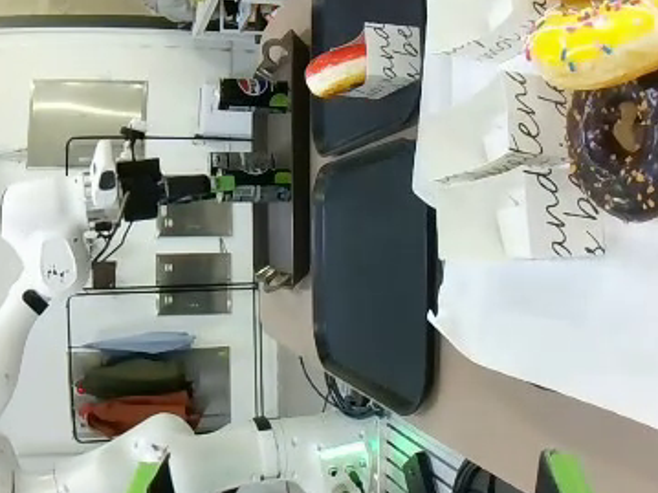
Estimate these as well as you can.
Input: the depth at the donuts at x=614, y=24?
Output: Approximately 25.0 cm.
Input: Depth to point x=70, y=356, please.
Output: 361.0 cm from the camera.
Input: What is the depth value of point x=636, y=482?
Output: About 33.0 cm from the camera.
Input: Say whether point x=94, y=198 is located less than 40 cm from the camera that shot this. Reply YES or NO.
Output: NO
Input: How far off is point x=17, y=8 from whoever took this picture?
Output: Looks like 344.0 cm.
